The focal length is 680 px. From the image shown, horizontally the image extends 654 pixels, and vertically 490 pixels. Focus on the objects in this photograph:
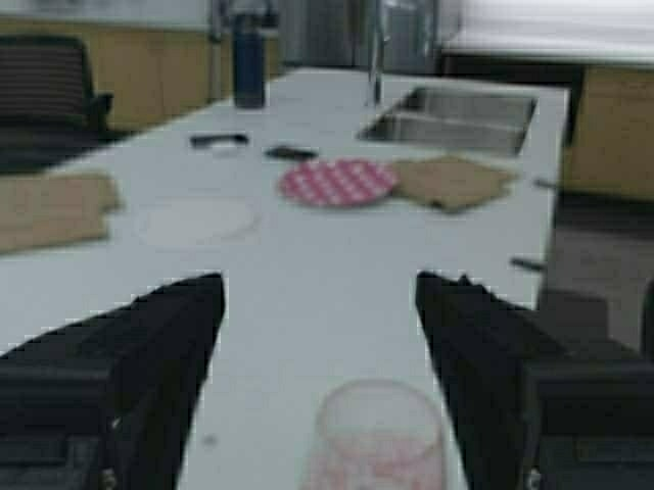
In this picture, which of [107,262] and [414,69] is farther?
[414,69]

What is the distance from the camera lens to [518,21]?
11.472 ft

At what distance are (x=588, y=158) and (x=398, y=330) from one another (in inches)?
114.62

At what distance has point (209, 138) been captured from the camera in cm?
144.9

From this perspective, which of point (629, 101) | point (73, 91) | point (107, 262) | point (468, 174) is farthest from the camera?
point (629, 101)

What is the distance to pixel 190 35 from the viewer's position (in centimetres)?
363.4

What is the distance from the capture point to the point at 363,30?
3338mm

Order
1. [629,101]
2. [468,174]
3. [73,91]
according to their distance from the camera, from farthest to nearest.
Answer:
[629,101] → [73,91] → [468,174]

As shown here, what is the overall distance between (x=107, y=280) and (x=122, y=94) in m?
3.30

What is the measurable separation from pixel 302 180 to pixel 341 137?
0.33 m

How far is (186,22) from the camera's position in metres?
3.69

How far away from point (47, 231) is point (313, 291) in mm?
431

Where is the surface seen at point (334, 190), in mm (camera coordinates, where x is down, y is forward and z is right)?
(-129, 1186, 6)

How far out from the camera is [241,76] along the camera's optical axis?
172.3 centimetres

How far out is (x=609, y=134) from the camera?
330.5cm

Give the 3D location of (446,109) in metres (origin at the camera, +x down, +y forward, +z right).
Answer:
(-0.469, 2.054, 0.348)

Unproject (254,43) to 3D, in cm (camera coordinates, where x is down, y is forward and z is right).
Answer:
(-55.1, 168.6, -18.9)

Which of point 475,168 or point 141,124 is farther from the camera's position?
point 141,124

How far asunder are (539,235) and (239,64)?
3.212 ft

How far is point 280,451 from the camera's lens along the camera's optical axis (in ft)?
2.03

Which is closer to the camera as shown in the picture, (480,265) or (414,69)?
(480,265)

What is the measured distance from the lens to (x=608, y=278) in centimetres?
273.9

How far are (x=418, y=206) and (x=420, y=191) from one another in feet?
0.13
